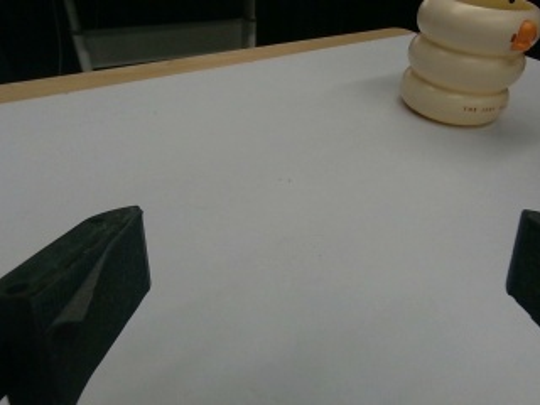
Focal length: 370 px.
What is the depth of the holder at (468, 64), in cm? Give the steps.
Physical span ≈ 9.7 cm
Edges: (411, 43), (522, 71)
Span in pixels = √((522 - 411)² + (71 - 43)²) = 114 px
Depth = focal length × physical span / span in pixels = 370 × 9.7 / 114 = 31.5 cm
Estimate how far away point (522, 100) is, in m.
0.407
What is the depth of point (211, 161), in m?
0.272
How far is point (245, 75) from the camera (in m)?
0.409
